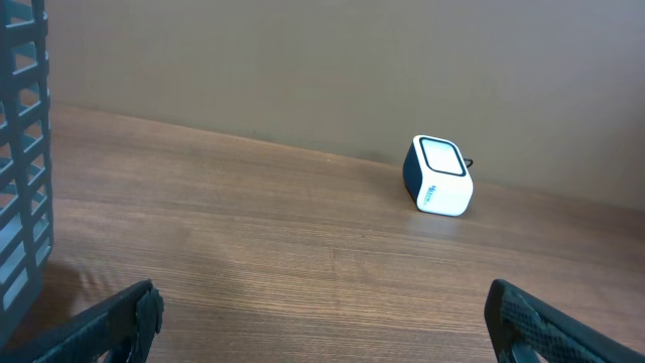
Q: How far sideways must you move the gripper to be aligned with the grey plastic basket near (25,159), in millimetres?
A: 175 millimetres left
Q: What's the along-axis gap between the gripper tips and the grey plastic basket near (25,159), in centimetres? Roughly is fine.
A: approx. 11 centimetres
